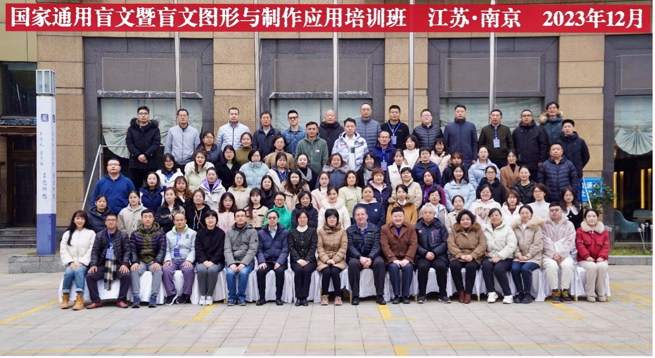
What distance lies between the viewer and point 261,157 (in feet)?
42.7

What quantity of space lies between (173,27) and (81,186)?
456 centimetres

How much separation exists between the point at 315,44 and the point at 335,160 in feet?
18.3

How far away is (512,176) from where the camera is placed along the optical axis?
12562 millimetres

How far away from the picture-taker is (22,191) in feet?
66.7

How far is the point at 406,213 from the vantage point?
448 inches

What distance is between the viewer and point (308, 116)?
16.9m

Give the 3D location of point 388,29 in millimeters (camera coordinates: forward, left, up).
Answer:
(16016, -1462, 3588)

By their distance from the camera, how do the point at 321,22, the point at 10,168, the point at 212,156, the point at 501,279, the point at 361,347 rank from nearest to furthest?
the point at 361,347 → the point at 501,279 → the point at 212,156 → the point at 321,22 → the point at 10,168

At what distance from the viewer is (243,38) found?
16.7m

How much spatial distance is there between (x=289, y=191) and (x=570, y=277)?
193 inches

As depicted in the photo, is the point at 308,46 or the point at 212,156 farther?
the point at 308,46

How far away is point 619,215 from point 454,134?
244 inches

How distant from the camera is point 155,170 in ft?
45.2

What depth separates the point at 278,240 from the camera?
1082 centimetres

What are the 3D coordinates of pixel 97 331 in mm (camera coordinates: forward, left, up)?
(8484, 2913, -1941)

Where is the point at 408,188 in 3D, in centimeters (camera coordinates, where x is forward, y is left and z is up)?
(1176, -142, -17)

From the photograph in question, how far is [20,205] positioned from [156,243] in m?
11.6

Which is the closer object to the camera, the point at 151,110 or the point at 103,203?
the point at 103,203

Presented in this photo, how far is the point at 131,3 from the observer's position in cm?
1627

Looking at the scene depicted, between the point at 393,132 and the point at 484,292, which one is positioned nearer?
the point at 484,292

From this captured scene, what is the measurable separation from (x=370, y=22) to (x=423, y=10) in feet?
4.32

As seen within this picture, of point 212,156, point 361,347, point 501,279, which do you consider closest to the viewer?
point 361,347
